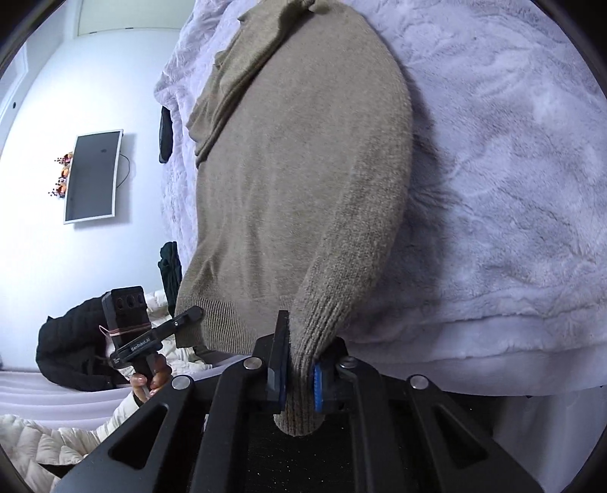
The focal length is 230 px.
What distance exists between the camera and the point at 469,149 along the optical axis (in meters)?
0.074

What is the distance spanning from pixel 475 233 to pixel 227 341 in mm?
264

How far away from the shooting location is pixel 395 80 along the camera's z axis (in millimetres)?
88

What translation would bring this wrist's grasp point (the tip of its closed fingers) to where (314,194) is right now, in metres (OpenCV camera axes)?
(0.009, -0.078, 0.020)

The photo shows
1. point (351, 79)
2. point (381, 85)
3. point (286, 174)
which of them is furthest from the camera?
point (286, 174)

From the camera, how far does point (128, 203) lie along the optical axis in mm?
1255

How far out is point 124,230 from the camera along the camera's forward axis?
1.231m

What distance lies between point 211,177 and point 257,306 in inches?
10.17

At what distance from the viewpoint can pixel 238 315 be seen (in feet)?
0.818

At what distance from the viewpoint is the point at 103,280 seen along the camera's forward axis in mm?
1110

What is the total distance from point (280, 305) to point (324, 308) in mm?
104

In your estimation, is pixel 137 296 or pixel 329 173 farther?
pixel 137 296

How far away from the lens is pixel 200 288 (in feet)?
1.014

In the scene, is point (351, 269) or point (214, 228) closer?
point (351, 269)

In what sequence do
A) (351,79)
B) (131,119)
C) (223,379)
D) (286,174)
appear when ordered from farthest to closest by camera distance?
1. (131,119)
2. (286,174)
3. (351,79)
4. (223,379)

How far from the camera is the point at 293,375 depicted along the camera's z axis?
86 mm

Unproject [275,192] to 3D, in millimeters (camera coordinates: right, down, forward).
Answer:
(-19, -55, 189)

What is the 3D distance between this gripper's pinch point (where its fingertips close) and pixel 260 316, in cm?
9.4

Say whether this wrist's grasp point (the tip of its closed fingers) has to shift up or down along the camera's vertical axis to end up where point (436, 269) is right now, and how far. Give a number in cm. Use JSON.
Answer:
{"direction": "up", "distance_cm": 3.1}

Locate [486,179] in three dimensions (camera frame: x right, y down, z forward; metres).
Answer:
(0.078, -0.032, 0.069)

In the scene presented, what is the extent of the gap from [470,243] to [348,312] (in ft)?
0.207

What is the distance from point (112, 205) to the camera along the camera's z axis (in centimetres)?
114.3

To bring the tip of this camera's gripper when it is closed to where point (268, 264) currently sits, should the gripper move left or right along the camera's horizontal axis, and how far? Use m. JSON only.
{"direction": "left", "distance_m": 0.027}

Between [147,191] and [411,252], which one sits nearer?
[411,252]

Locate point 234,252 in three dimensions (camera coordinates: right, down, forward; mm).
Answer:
(-76, -6, 269)

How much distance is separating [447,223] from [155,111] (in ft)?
6.911

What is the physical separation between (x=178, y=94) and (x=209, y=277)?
0.622m
